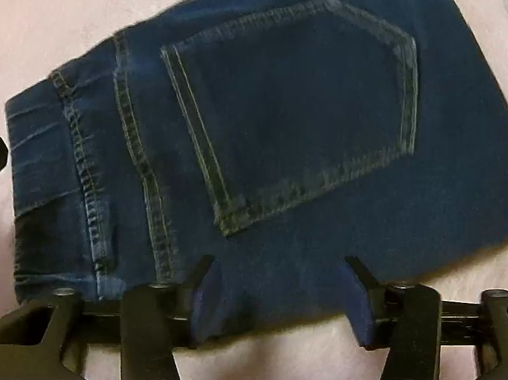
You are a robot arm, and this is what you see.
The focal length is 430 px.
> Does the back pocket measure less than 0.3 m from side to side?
yes
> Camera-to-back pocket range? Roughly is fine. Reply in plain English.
Maybe 0.25 m.
